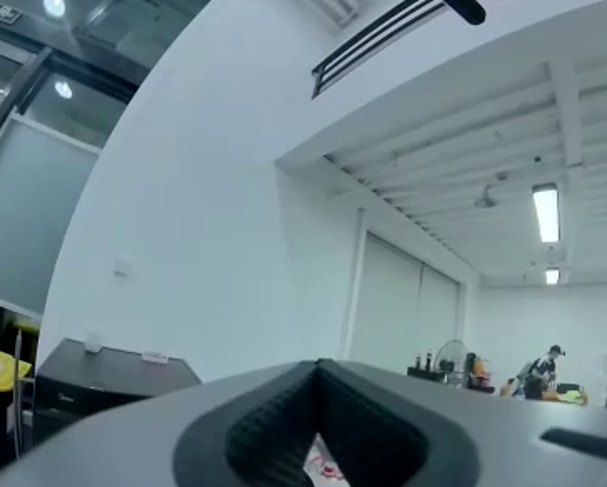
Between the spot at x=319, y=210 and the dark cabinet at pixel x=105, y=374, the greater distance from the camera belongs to the spot at x=319, y=210.
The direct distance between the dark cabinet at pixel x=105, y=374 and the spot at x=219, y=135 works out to 155 centimetres.
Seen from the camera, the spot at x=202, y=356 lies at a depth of 146 centimetres.
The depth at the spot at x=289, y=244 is 196 centimetres.
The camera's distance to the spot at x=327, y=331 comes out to 213 centimetres.
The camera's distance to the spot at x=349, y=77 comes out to 142 centimetres.
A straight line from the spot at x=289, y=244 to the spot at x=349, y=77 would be 126 centimetres long.
